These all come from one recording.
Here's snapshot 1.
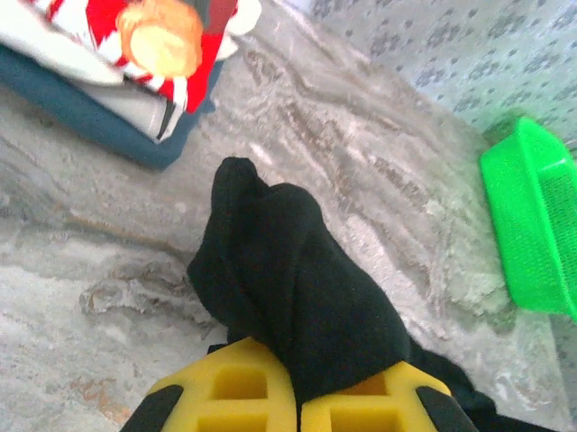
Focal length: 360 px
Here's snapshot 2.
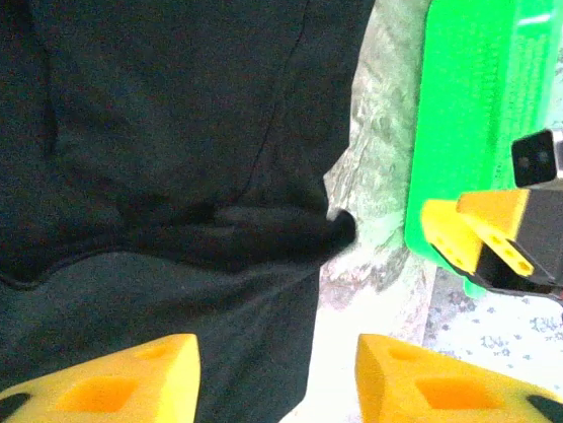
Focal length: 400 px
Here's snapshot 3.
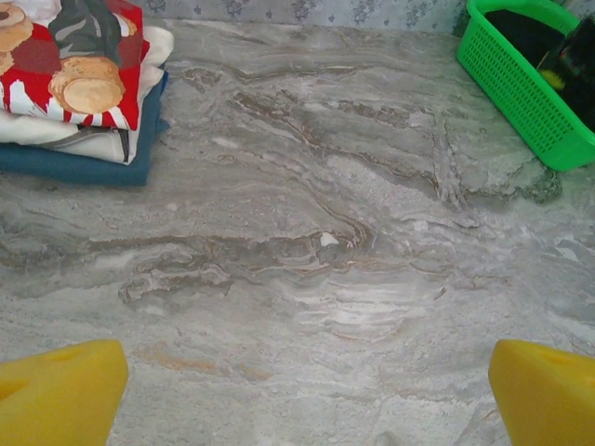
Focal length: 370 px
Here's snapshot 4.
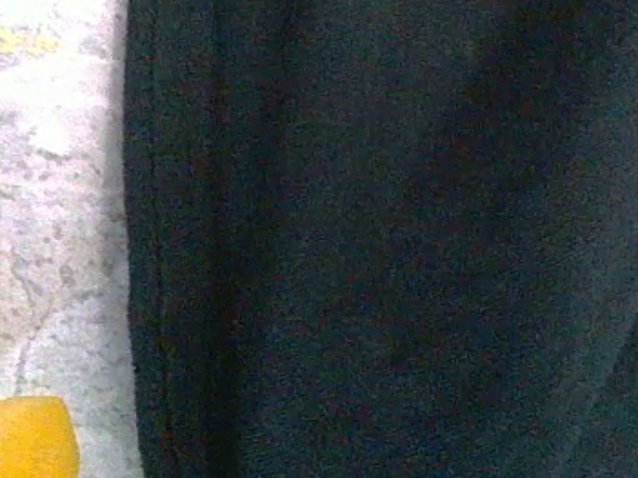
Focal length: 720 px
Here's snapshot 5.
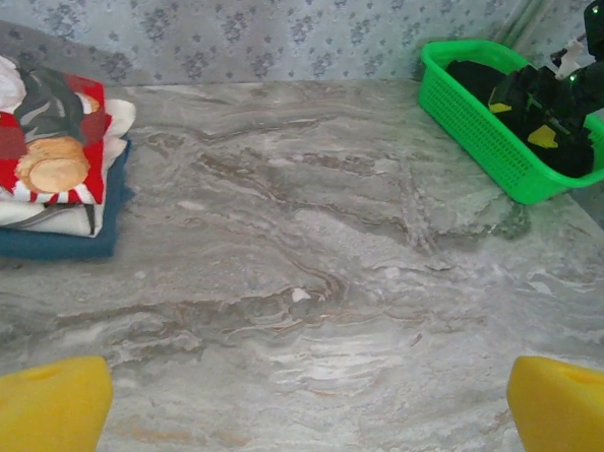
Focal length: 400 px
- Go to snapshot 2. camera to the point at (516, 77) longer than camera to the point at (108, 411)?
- Yes.
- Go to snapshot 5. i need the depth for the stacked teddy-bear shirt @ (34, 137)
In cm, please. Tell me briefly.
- Around 38.2 cm.
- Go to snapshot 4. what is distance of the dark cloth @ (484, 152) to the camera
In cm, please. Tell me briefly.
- 12.0 cm or so.
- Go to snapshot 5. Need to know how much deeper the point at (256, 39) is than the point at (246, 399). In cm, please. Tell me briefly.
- 25.8 cm farther.
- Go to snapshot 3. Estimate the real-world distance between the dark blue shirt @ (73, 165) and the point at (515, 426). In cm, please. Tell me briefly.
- I get 39.3 cm.
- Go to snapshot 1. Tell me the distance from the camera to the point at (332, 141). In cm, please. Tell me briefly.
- Approximately 46.4 cm.
